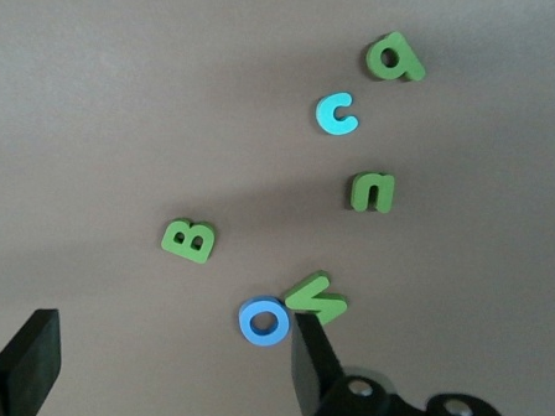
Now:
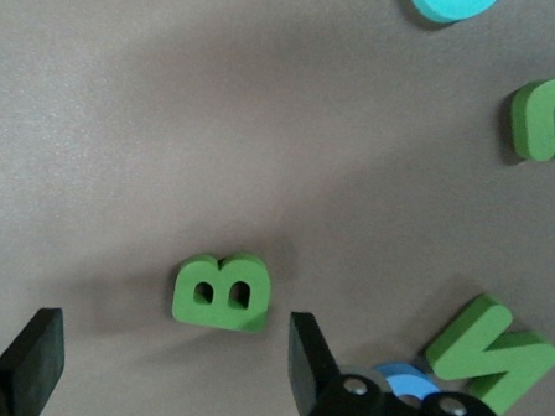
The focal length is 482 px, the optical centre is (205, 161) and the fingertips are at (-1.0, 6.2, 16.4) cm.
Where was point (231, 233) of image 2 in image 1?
[200, 210]
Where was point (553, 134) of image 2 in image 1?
[366, 199]
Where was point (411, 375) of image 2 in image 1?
[275, 303]
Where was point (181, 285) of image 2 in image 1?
[168, 231]
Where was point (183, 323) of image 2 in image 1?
[165, 251]
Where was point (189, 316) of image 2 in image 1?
[169, 248]
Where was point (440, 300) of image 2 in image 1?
[298, 269]
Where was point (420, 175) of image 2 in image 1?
[302, 204]
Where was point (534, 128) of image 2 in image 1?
[359, 194]
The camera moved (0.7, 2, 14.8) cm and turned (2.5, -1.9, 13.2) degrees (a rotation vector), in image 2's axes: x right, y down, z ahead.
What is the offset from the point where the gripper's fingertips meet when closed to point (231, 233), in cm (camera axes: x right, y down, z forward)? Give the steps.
Match in image 1: (200, 210)
Lens distortion: small
Corrected for the turn = (200, 210) rotated by (-2.5, 1.9, -13.2) degrees = (230, 229)
Parallax in y = 229 - 233 = -4 px, too small to triangulate
Depth ≈ 16.1 cm
Right of the camera = (x - centre x) · depth / focal length = (231 - 205) · 16.1 / 482 = 0.9 cm
Down from the camera = (y - centre y) · depth / focal length = (233 - 161) · 16.1 / 482 = 2.4 cm
Offset = (right, down, depth) - fingertips = (0.9, 2.4, 16.1) - (-1.0, 6.2, 16.4) = (1.9, -3.8, -0.3) cm
Would the fingertips close on that exact spot? no
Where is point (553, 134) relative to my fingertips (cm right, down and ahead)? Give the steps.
Match in image 1: (366, 199)
Lens distortion: small
Corrected for the turn = (366, 199) rotated by (-2.5, 1.9, -13.2) degrees = (391, 180)
Parallax in x = 391 - 553 = -162 px
Pixels from centre = 391 - 205 = 186 px
Depth = (focal length · move right - pixels from centre · move ahead) / parallax = (482 · 0.7 - 186 · 14.8) / (-162) = (337.4 - 2752.8) / (-162) = -2415.4 / (-162) = 14.9 cm
Right of the camera = (x - centre x) · depth / focal length = (553 - 205) · 14.9 / 482 = 10.8 cm
Down from the camera = (y - centre y) · depth / focal length = (134 - 161) · 14.9 / 482 = -0.8 cm
Offset = (right, down, depth) - fingertips = (10.8, -0.8, 14.9) - (-1.0, 6.2, 16.4) = (11.8, -7.0, -1.5) cm
Would the fingertips close on that exact spot? no
